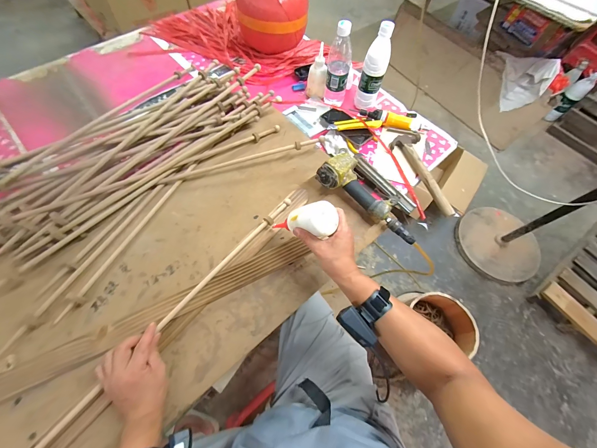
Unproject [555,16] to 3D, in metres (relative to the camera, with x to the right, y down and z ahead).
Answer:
(1.058, -0.855, 1.064)

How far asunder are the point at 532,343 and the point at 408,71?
1.65m

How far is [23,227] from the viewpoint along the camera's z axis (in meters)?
0.53

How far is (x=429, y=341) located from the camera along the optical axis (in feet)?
1.30

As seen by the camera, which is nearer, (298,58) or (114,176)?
(114,176)

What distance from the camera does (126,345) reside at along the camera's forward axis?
0.44m

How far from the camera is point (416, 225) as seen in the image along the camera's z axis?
1.32m

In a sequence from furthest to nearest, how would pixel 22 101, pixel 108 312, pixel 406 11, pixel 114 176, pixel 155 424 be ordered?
pixel 406 11
pixel 22 101
pixel 114 176
pixel 108 312
pixel 155 424

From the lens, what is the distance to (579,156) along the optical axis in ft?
4.72

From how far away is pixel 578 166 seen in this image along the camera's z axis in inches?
57.02

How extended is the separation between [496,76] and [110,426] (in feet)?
6.61

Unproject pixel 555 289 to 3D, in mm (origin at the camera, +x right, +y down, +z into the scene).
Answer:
(1082, 277, 1088)

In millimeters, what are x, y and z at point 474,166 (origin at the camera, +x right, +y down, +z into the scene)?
(819, -267, 1206)

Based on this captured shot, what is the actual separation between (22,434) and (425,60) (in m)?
2.21

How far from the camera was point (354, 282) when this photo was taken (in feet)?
1.48

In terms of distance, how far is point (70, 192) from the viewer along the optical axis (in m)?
0.58

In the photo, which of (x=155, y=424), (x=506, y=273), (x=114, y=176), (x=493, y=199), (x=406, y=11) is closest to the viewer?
(x=155, y=424)

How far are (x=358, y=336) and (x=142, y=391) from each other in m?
0.36

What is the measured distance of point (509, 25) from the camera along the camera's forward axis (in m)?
1.37

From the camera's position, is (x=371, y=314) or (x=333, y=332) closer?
(x=371, y=314)

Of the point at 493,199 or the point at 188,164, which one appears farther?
the point at 493,199

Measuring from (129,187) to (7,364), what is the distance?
1.273ft

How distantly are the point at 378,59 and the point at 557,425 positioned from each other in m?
1.40
